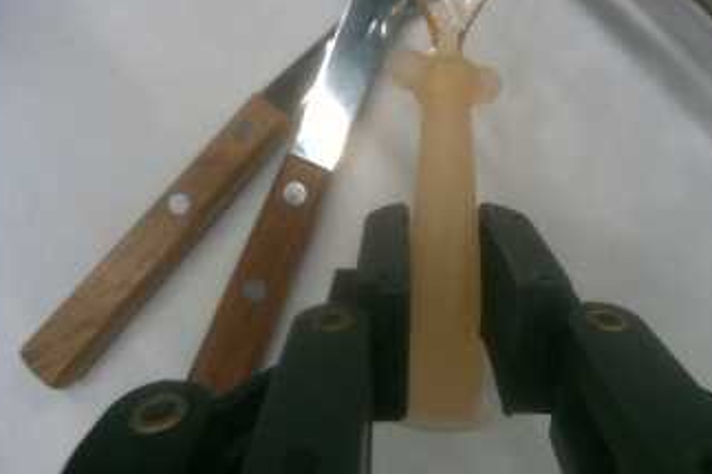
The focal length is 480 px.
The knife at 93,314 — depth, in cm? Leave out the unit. 12.9
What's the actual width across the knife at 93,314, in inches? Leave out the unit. 0.6
